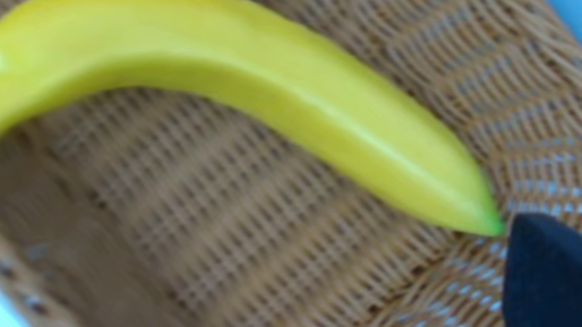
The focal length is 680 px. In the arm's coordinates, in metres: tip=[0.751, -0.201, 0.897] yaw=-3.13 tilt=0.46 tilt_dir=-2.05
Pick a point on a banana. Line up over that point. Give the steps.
Banana: at (220, 75)
Spot straight below the gripper: (141, 159)
Offset right in the picture ≈ 0.021 m
Offset up in the picture ≈ 0.033 m
Picture right, in the arm's axes = (cos(yaw), sin(yaw)) = (cos(-3.13), sin(-3.13)) = (-1.000, -0.012)
Picture up, in the arm's axes = (-sin(yaw), cos(yaw)) = (0.012, -1.000)
Move = offset right × picture right + offset up × picture up = 0.021 × (-1.000, -0.012) + 0.033 × (0.012, -1.000) = (-0.021, -0.033) m
New position = tip + move = (0.751, -0.201) + (-0.021, -0.033) = (0.730, -0.234) m
Length of the move = √((-0.021)² + (-0.033)²) = 0.039 m
Lined up to begin with (within 0.02 m)? 0.039 ≥ 0.02, so no
